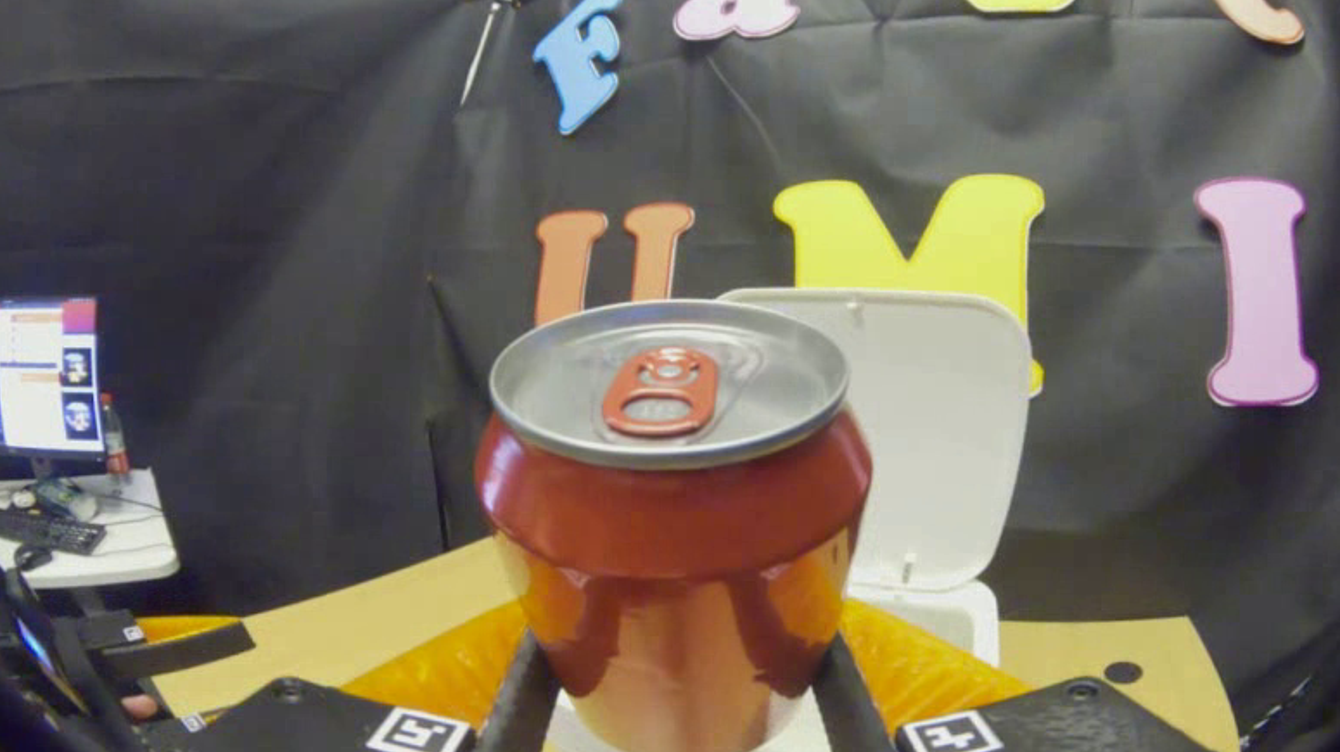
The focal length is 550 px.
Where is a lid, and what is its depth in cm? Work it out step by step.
Position in the image: (644, 386)
Opposite edges: (490, 385), (846, 385)
Apparent span = 846 - 490 = 356 px
Real span ~ 5.5 cm
Depth = focal length * real span / apparent span = 550 * 5.5 / 356 = 8.5 cm
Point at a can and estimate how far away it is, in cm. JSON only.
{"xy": [675, 458], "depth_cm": 6.8}
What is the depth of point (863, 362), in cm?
28.2
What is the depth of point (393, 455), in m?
1.057
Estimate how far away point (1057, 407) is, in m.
0.542
